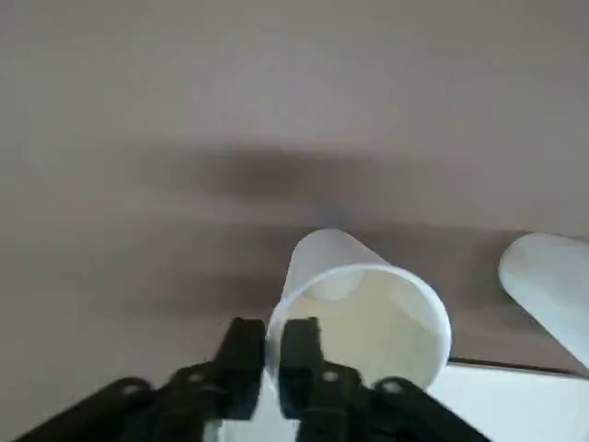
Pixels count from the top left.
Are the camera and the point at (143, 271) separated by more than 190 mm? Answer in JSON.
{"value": true}

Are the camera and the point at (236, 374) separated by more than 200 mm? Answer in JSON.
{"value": false}

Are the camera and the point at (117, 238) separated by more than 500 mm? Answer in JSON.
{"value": false}

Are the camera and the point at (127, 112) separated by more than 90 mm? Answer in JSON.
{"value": true}

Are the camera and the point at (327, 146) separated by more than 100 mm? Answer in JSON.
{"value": true}

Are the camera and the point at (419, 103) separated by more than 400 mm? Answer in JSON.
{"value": false}

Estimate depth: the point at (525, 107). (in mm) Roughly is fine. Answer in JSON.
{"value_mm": 232}

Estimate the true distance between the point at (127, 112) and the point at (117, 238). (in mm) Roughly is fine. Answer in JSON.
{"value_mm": 83}

